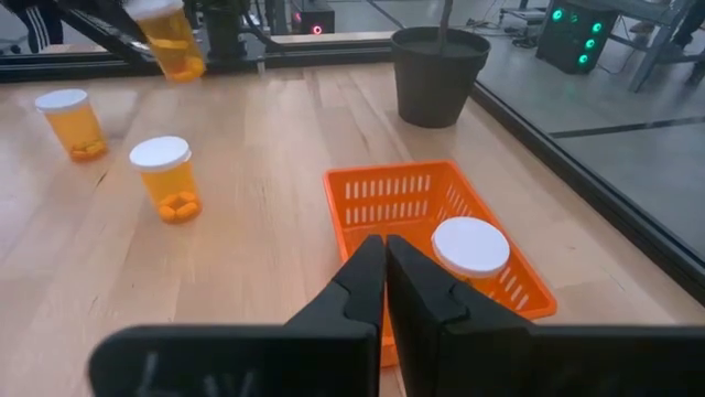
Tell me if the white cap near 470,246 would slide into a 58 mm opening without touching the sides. yes
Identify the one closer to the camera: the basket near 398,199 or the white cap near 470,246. white cap
